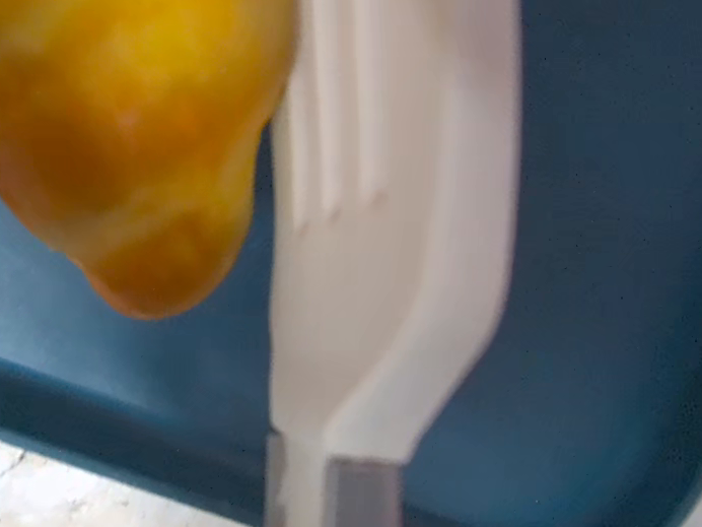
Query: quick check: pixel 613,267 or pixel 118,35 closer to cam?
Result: Pixel 118,35.
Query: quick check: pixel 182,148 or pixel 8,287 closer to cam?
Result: Pixel 182,148.
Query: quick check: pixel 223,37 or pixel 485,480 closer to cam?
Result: Pixel 223,37.
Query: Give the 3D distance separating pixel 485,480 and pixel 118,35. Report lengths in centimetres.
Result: 12.7 centimetres.
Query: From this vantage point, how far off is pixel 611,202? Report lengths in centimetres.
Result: 15.4 centimetres.
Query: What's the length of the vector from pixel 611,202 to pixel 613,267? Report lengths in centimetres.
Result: 1.2 centimetres.
